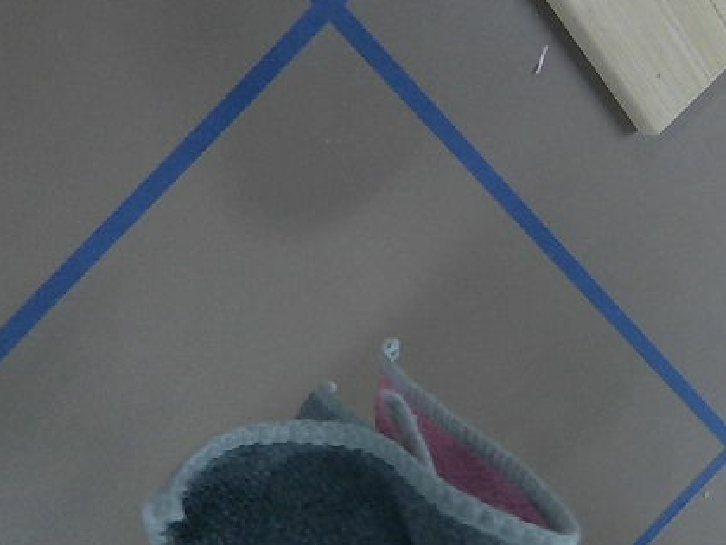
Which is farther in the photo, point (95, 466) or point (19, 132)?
point (95, 466)

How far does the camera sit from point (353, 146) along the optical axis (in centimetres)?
38.7

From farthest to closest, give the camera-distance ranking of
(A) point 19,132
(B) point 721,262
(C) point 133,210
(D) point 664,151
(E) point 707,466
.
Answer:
1. (E) point 707,466
2. (B) point 721,262
3. (D) point 664,151
4. (C) point 133,210
5. (A) point 19,132

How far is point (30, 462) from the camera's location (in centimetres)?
39.8

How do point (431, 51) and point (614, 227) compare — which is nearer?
point (431, 51)

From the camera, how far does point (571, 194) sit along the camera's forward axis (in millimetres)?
428

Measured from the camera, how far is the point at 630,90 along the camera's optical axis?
402mm

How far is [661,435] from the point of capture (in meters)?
0.50

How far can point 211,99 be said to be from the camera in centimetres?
36.3

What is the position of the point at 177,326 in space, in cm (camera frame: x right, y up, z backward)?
(-8.9, -2.6, -39.4)

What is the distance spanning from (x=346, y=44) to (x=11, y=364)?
0.698ft

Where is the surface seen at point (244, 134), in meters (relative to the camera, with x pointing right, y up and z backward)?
(-0.054, 0.063, -0.372)

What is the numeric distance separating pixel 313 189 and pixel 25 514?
214 millimetres

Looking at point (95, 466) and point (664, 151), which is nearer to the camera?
point (95, 466)

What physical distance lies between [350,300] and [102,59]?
0.16 m

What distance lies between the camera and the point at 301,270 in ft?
1.32

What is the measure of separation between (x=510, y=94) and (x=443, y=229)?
7.6 cm

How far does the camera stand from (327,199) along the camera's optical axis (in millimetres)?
393

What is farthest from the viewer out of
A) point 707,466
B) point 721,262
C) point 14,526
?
point 707,466

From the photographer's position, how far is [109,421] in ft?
1.32

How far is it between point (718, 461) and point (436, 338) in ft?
0.77

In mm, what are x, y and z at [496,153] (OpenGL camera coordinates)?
(69, 61, -408)

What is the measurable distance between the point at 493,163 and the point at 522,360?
0.388 feet
